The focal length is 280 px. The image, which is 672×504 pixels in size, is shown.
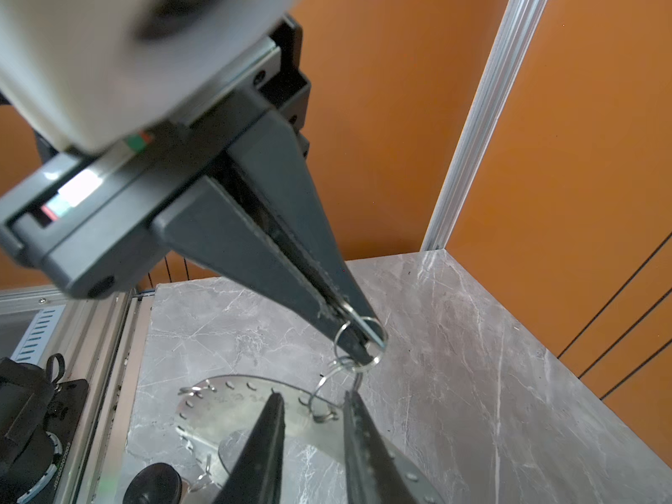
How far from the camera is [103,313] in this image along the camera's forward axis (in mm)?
468

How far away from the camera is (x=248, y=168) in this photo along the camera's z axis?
0.08 meters

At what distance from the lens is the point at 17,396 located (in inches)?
9.67

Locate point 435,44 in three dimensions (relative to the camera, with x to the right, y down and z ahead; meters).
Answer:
(0.175, -0.346, 0.509)

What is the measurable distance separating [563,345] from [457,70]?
1.677 feet

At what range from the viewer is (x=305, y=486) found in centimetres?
33.9

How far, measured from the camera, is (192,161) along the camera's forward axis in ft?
0.23

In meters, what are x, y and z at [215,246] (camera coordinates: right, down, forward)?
(-0.033, -0.002, 0.075)

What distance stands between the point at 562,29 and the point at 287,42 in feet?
2.05

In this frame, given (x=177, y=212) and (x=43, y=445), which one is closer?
(x=177, y=212)

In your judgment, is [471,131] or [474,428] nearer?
[474,428]

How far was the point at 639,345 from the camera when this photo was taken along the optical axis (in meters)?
0.45

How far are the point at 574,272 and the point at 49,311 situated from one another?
0.90 m

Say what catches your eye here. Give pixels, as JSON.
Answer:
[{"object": "wide flat shiny metal keyring", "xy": [220, 405]}]

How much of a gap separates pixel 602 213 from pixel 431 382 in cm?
36.2

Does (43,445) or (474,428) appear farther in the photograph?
(474,428)

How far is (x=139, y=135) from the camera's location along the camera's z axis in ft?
0.23

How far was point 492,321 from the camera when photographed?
1.979ft
